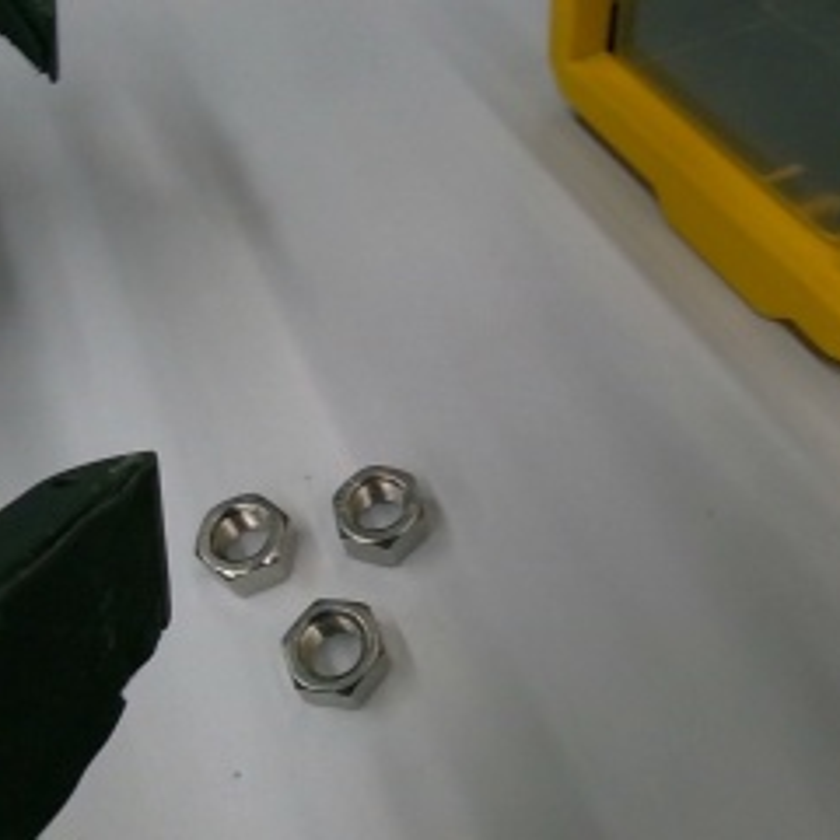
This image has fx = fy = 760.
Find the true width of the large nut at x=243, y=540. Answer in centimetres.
2.4 cm
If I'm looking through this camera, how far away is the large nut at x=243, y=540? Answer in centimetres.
The large nut at x=243, y=540 sits about 19.0 cm away.
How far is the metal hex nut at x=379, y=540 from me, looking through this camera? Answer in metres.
Around 0.180 m.
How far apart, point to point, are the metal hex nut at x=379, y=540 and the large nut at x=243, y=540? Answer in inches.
My estimate is 1.4 in.
